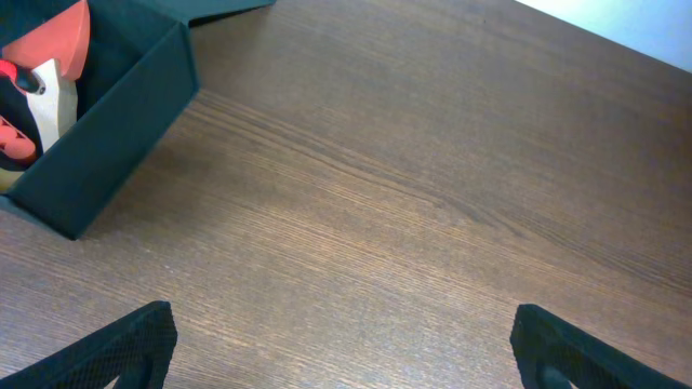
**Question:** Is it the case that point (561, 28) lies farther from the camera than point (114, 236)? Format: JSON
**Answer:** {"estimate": true}

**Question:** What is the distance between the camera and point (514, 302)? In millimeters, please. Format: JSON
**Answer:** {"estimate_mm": 337}

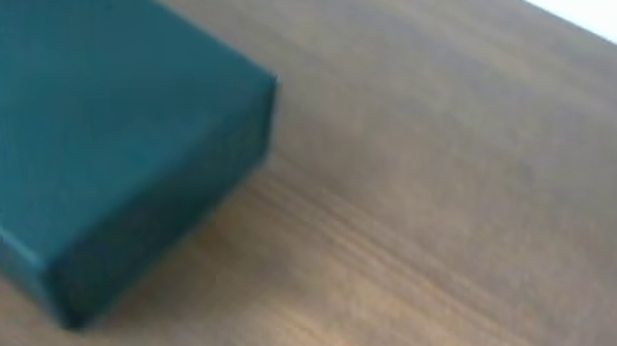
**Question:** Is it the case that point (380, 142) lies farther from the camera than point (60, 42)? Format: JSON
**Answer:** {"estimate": true}

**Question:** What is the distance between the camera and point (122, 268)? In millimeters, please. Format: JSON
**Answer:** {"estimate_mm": 316}

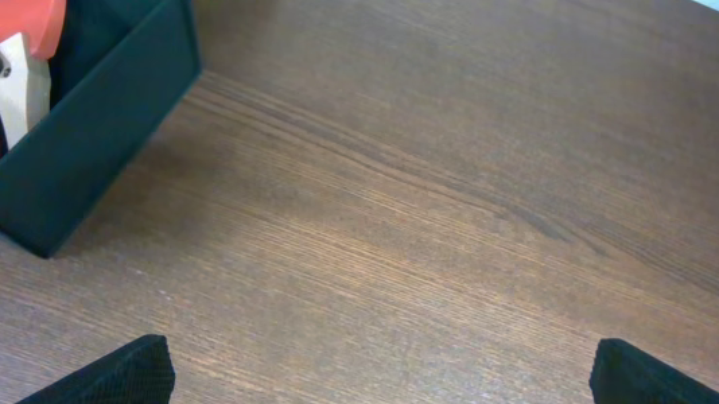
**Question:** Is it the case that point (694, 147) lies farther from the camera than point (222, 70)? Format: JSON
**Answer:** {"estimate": true}

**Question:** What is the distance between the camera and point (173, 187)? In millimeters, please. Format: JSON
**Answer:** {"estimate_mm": 320}

